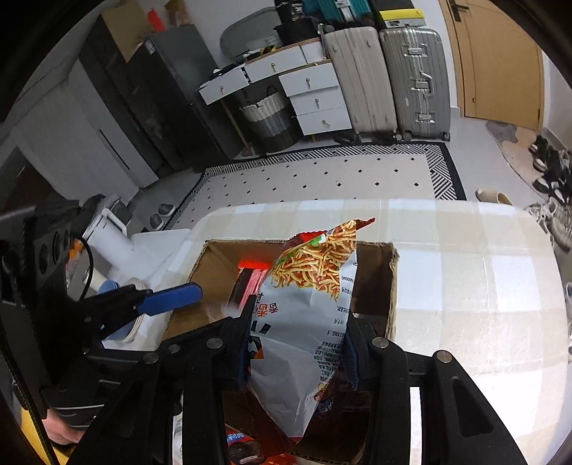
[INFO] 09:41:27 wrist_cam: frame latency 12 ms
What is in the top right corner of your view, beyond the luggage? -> It is a wooden door.
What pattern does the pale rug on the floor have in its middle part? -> Small dark dots
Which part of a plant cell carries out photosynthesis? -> Photosynthesis takes place in the chloroplasts.
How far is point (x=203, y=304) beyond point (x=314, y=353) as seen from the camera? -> From the viewpoint, point (x=203, y=304) is farther than point (x=314, y=353) by approximately 5.6in.
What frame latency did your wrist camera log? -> The logged frame latency was 12 ms.
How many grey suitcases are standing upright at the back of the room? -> Two
